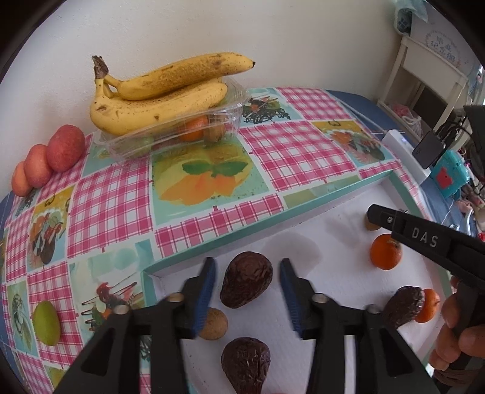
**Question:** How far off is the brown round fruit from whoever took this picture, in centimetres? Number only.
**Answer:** 10.5

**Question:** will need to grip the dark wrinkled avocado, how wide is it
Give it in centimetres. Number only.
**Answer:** 3.1

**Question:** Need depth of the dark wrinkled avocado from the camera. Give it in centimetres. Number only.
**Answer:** 11.2

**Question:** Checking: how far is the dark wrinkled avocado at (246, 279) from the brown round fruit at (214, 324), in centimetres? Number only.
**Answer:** 3.9

